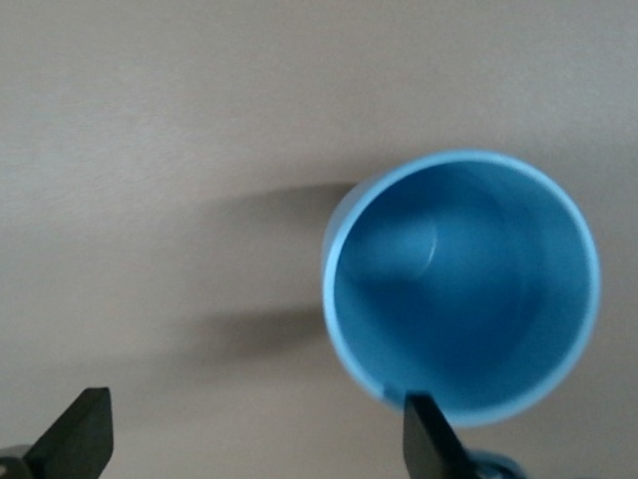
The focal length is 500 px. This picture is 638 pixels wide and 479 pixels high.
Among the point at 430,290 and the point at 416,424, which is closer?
the point at 416,424

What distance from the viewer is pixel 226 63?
229mm

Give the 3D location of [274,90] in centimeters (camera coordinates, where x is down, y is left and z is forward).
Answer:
(-7.0, 2.1, 23.2)

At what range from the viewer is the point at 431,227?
24.3 cm

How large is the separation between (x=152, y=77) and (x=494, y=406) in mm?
196

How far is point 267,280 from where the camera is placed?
0.798 ft

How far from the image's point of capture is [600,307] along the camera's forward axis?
0.852 ft

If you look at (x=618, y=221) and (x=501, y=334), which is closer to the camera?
(x=501, y=334)

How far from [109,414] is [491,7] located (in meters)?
0.235

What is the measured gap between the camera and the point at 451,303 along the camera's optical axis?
222mm

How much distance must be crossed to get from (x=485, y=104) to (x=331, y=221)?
3.70 inches

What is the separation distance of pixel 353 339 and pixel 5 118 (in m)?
0.189

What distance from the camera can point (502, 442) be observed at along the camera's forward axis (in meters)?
0.265

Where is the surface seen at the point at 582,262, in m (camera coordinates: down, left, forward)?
(0.007, -0.085, 0.166)

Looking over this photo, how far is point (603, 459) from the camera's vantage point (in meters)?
0.271

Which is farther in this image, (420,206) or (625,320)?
(625,320)

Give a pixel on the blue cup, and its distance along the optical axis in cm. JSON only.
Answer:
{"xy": [460, 292], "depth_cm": 22.3}

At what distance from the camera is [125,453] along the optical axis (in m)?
0.248
